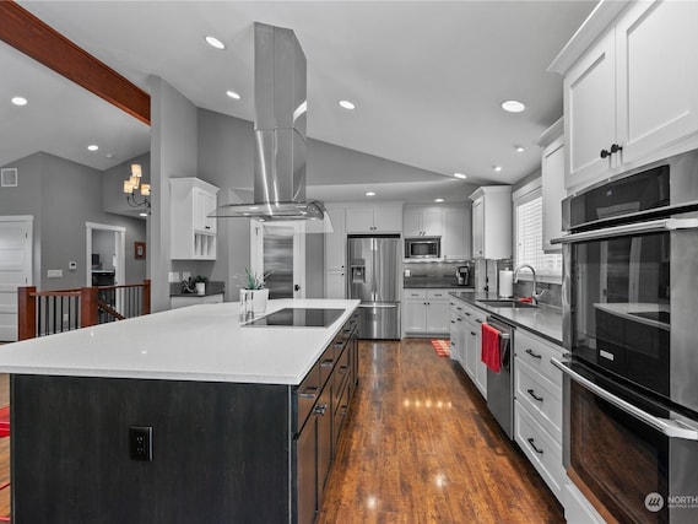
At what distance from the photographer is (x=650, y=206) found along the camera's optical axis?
3.77ft

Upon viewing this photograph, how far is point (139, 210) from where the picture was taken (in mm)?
7477

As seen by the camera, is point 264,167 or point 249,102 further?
point 249,102

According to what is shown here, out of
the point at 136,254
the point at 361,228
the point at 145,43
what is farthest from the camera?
the point at 136,254

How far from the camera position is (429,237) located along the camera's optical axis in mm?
6698

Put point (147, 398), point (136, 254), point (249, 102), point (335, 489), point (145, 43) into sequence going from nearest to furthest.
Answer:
point (147, 398) → point (335, 489) → point (145, 43) → point (249, 102) → point (136, 254)

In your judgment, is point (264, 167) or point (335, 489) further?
point (264, 167)

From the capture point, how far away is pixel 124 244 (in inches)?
313

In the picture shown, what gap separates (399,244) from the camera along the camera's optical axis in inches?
252

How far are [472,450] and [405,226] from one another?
4.60 meters

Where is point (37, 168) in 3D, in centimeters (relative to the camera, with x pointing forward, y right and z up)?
(614, -514, 154)

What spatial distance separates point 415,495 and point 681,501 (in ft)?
4.37

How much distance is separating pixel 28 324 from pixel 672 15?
5.73 m

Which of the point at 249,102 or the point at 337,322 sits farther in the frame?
the point at 249,102

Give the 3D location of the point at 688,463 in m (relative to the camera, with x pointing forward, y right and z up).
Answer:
(1.02, 0.91, -0.54)

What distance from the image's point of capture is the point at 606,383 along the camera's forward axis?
1.34 meters

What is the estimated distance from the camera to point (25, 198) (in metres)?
6.19

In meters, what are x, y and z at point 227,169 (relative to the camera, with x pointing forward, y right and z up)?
(5.37, -1.74, 1.32)

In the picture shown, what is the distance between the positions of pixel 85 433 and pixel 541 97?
3.19 metres

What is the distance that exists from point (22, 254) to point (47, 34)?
4140 mm

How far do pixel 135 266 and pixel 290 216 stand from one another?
6809 millimetres

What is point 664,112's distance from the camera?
1138mm

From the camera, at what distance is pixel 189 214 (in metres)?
4.61
